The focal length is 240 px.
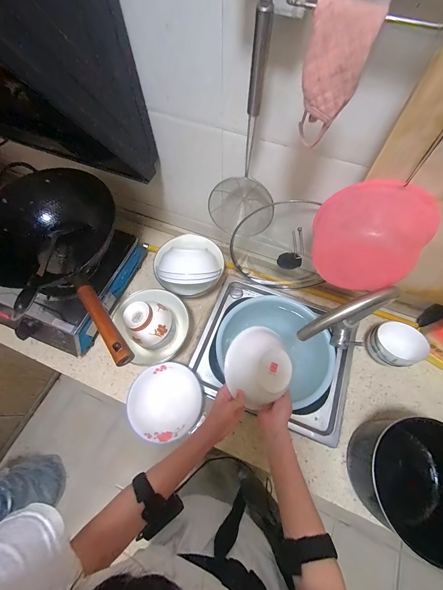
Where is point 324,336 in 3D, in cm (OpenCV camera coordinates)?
(30.2, 12.2, 71.5)

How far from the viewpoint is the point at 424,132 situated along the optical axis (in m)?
0.312

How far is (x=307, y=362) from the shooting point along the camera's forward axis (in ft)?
2.347

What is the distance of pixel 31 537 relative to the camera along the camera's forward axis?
283mm

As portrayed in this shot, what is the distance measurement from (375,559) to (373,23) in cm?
176.5

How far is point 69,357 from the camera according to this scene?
693 millimetres

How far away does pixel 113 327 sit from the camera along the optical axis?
464 millimetres

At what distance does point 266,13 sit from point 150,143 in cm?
36.4

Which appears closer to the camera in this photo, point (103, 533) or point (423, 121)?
point (423, 121)

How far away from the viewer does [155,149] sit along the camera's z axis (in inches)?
23.21

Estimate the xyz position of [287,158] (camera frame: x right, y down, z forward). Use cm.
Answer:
(13.3, -27.5, 49.1)

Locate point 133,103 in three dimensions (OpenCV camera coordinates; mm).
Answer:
(-176, -385, 490)

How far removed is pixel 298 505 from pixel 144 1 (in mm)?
822

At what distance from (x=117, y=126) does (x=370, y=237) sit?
53.4cm

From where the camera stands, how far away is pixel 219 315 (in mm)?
742

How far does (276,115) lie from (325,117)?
0.180 m

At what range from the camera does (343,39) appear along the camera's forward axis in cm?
23.9

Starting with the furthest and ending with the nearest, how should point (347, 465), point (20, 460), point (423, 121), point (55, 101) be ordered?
1. point (20, 460)
2. point (347, 465)
3. point (55, 101)
4. point (423, 121)

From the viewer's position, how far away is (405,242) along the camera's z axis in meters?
0.378

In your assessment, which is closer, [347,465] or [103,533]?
[103,533]

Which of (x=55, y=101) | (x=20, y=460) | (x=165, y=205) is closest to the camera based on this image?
(x=55, y=101)

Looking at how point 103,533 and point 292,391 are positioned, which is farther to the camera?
point 292,391

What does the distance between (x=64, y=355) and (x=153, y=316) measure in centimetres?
32.9
